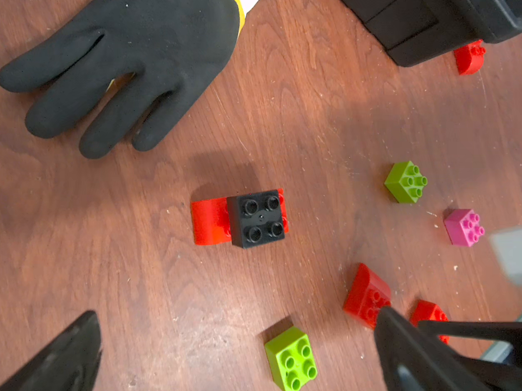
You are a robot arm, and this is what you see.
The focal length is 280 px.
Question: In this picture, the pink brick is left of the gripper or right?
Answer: Right

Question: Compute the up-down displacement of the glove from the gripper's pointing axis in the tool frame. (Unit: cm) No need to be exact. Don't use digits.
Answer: Up seven centimetres

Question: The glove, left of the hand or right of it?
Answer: Left

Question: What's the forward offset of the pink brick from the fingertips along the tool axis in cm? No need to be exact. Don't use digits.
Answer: Twenty centimetres

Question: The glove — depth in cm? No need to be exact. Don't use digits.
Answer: Twenty-two centimetres

